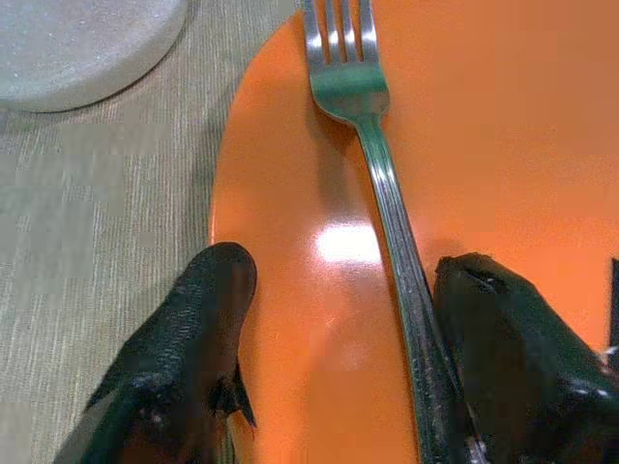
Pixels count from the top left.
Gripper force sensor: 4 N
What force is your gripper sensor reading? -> My gripper force sensor is reading 4 N.
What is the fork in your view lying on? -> A smooth orange plate-like surface
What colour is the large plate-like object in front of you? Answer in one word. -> Orange
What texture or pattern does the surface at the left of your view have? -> Fine woven lines
How far off is the fork seen at (381, 183) from whoever took this picture? -> 11 centimetres
